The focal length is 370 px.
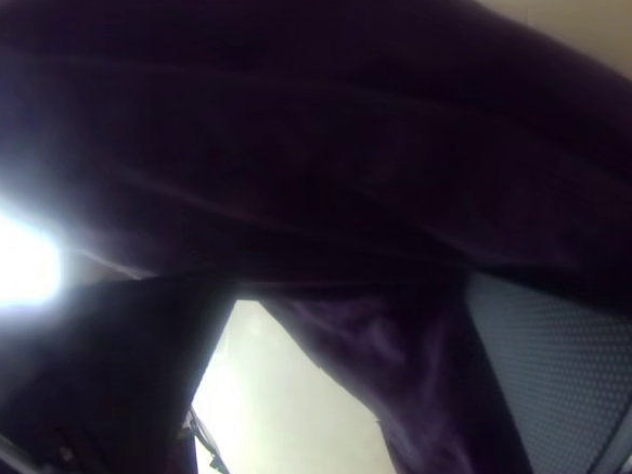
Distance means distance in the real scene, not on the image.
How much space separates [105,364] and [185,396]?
2.5 cm

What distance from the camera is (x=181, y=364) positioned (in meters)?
0.080

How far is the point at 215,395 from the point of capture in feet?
1.121

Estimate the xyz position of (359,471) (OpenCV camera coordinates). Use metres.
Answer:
(0.019, 0.128, 0.172)

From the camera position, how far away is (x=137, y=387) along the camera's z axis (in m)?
0.067

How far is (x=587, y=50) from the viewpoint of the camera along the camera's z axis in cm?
6.8

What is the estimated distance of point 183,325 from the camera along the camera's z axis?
3.26 inches

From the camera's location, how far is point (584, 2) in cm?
6.7

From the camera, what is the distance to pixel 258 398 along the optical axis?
0.845 ft

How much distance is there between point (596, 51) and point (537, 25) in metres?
0.020

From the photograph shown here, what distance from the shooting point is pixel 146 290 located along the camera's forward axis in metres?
0.077

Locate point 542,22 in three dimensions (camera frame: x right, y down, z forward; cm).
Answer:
(6.4, -5.9, 7.8)

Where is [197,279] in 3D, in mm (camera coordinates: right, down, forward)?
(-31, 11, 93)

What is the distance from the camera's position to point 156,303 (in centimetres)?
7.7
